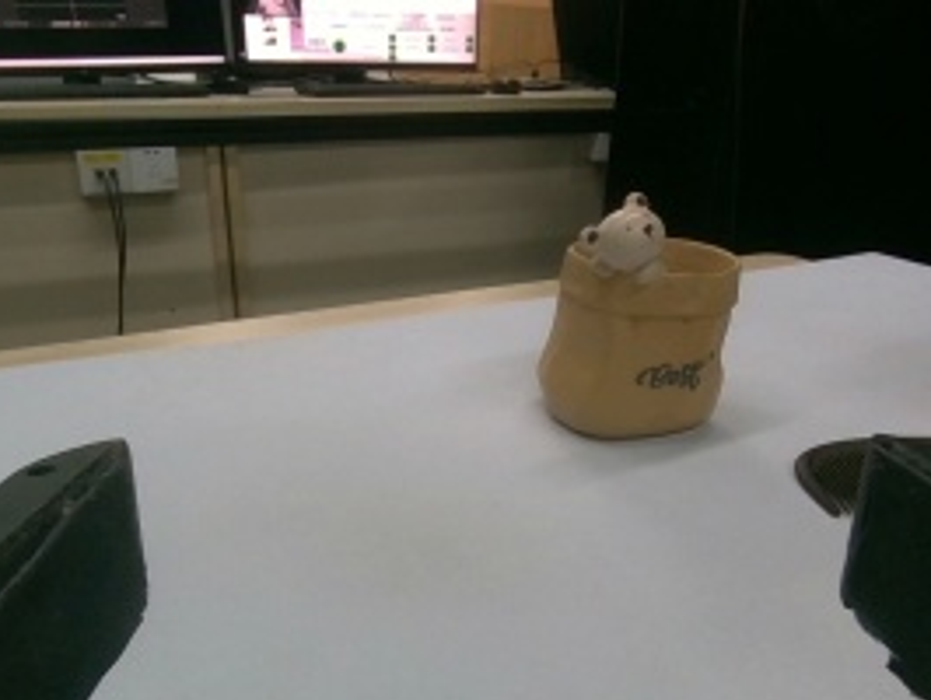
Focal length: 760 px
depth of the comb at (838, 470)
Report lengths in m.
Depth: 0.322 m.
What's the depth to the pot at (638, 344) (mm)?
The pot at (638, 344) sits about 328 mm away.
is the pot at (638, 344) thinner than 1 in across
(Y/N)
N.
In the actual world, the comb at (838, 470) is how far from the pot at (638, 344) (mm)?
My estimate is 100 mm.
